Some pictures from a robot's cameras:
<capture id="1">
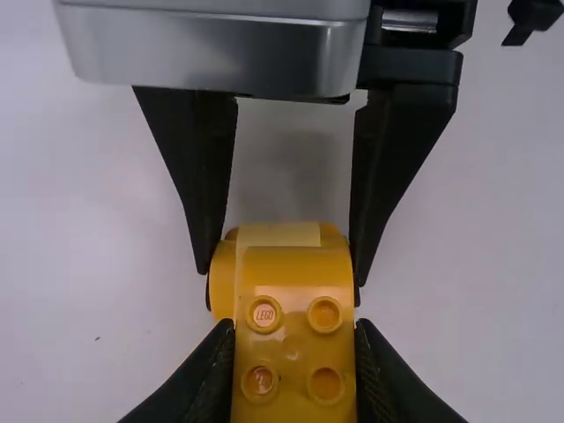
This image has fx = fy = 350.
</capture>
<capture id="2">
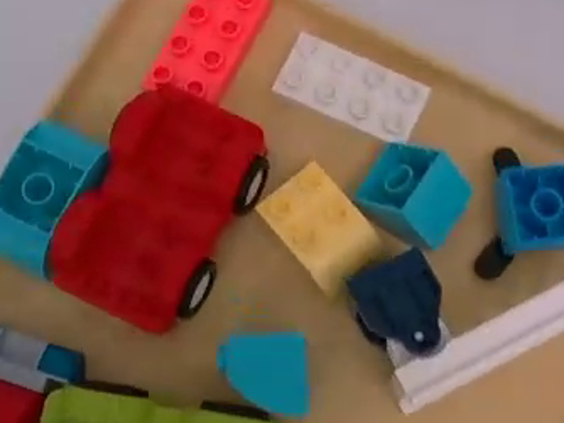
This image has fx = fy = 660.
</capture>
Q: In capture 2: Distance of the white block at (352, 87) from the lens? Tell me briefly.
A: 0.300 m from the camera.
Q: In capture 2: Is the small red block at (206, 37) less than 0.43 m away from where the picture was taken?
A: Yes
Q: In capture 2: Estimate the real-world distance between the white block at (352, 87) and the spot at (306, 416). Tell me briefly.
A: Estimated: 0.145 m.
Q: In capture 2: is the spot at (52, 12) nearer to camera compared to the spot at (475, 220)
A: No
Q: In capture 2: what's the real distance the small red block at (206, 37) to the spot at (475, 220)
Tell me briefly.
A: Close to 0.146 m.
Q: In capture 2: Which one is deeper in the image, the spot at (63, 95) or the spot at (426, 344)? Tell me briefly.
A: I think the spot at (63, 95).
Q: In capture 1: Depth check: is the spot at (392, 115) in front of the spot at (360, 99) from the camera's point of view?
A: Yes
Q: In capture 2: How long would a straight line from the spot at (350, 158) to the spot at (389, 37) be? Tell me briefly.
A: Around 0.058 m.
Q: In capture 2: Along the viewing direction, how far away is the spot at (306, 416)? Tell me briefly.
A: Around 0.268 m.
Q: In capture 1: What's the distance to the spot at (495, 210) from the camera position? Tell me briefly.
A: 0.173 m.
